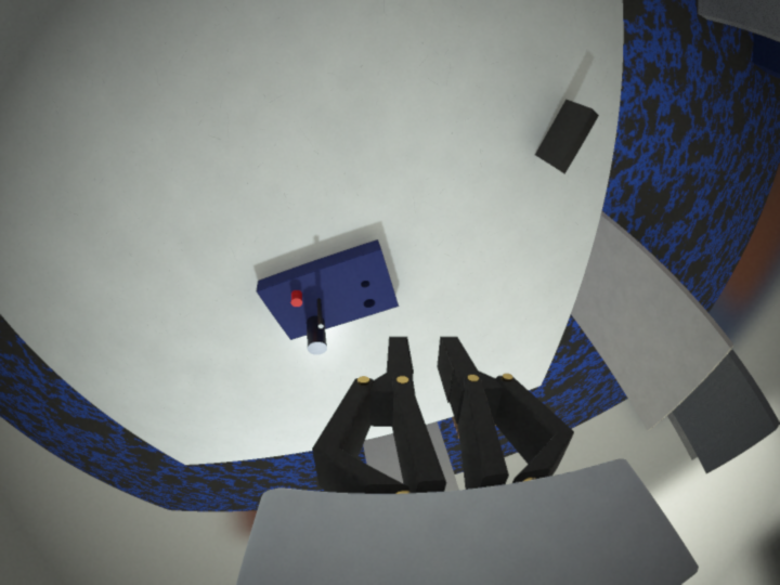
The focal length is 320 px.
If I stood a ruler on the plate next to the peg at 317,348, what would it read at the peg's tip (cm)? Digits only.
3.3
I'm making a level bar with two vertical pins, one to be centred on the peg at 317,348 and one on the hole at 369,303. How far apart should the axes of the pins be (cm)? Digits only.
5.6
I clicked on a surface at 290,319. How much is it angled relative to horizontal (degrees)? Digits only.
0
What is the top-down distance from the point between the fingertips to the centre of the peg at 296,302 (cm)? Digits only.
9.3
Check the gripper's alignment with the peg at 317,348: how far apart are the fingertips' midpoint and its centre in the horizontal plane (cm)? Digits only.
11.3
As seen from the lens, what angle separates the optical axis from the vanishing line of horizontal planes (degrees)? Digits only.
46
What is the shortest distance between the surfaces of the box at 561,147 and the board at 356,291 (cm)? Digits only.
16.1
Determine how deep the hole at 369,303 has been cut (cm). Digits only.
1.0
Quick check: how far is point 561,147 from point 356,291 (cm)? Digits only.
22.0
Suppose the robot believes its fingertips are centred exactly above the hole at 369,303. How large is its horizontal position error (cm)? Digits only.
7.7
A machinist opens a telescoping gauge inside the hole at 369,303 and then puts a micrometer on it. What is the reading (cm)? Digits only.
1.2
